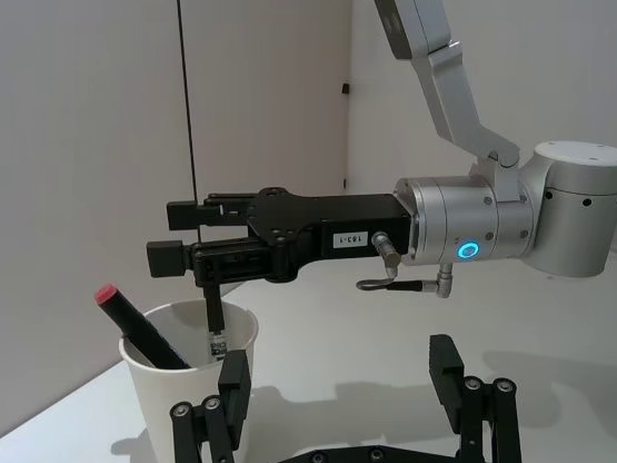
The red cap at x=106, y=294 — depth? 265 mm
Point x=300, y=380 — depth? 429 mm
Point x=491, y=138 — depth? 257 mm
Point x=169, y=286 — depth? 487 mm
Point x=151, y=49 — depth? 415 mm
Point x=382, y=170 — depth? 826 mm
